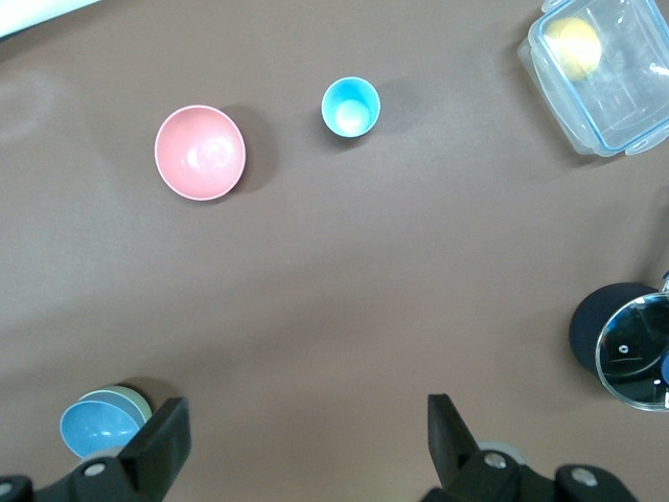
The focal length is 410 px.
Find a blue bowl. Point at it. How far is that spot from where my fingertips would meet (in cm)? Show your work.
Where the fingertips would meet: at (310, 400), depth ~ 16.4 cm
Blue bowl: at (351, 104), depth ~ 60.2 cm
Forward = object depth - fingertip depth = 60.2 - 16.4 = 43.8 cm
Right of the fingertips ~ 3.3 cm
Down from the fingertips ~ -28.1 cm
Total distance = sqrt(forward**2 + right**2 + down**2) = sqrt(43.8**2 + 3.3**2 + (-28.1)**2) = 52.1 cm
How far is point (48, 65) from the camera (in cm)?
63.3
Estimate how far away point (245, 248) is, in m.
0.65
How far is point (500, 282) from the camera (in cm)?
62.8
